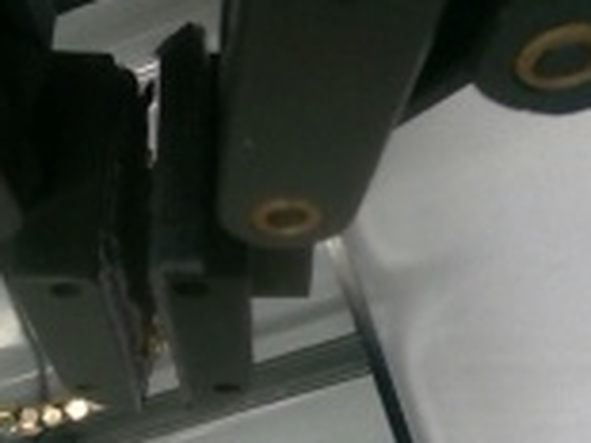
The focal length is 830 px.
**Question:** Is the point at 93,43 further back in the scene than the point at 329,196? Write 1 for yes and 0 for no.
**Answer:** 1

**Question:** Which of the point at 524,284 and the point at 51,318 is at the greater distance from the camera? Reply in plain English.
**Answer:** Ranking the point at 524,284 and the point at 51,318 by depth, the farther comes out as the point at 524,284.

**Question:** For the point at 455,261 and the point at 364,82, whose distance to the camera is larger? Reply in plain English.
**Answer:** As for the point at 455,261 and the point at 364,82, the farther away is the point at 455,261.

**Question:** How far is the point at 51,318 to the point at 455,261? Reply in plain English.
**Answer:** The estimated distance from the point at 455,261 to the point at 51,318 is 0.079 metres.

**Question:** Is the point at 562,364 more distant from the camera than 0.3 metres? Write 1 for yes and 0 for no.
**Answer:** 0

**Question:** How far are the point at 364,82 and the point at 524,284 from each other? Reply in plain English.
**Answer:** The distance separating the point at 364,82 and the point at 524,284 is roughly 0.090 metres.

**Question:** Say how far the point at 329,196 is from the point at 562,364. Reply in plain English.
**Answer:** Taking depth into account, the point at 329,196 and the point at 562,364 are 0.087 metres apart.

